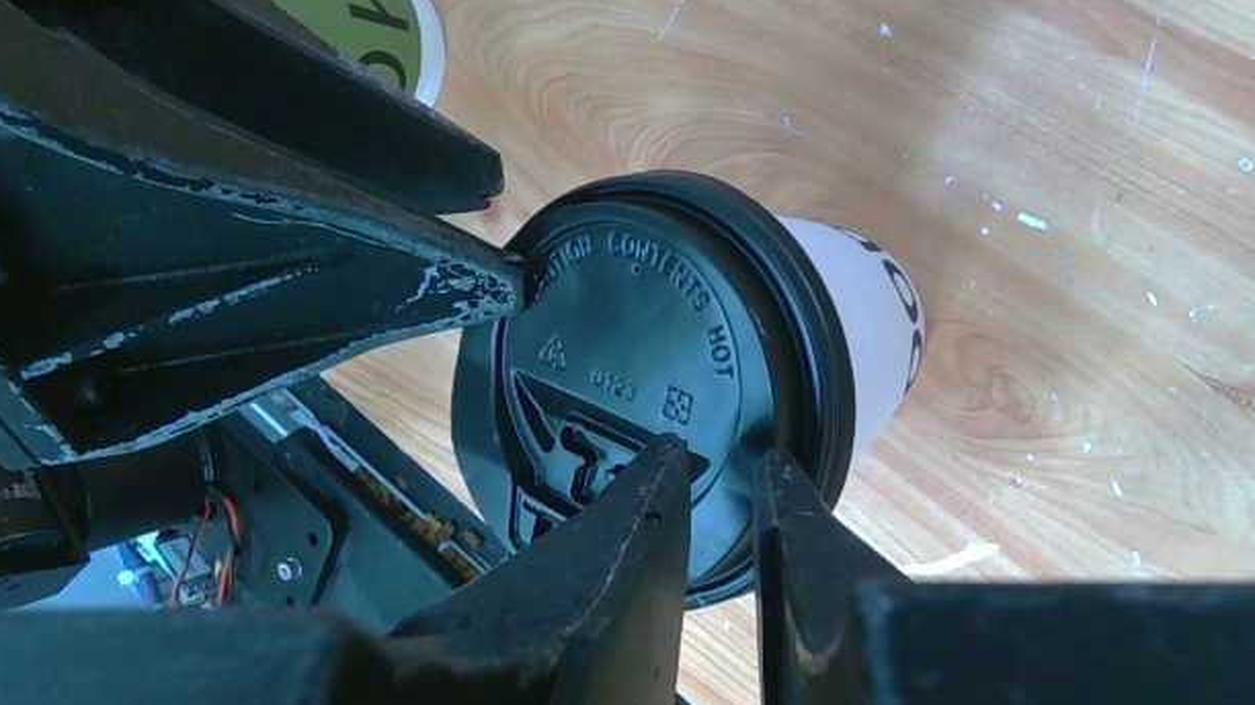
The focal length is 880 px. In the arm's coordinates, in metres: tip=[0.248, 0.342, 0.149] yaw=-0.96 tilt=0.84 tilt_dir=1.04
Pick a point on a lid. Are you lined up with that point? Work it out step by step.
Lid: at (675, 339)
Going straight down, the gripper lands at: (923, 355)
Error right in the image ≈ -0.014 m
Error up in the image ≈ 0.018 m
Image right, in the arm's axes = (cos(yaw), sin(yaw)) = (cos(-0.96), sin(-0.96)) = (0.574, -0.819)
Image up, in the arm's axes = (-sin(yaw), cos(yaw)) = (0.819, 0.574)
Move = error right * image right + error up * image up = -0.014 * (0.574, -0.819) + 0.018 * (0.819, 0.574) = (0.007, 0.022) m
Target = tip + move = (0.248, 0.342) + (0.007, 0.022) = (0.255, 0.364) m
Distance to move = sqrt(0.007^2 + 0.022^2) = 0.023 m
Lined up (within 0.02 m)? 0.023 >= 0.02, so no
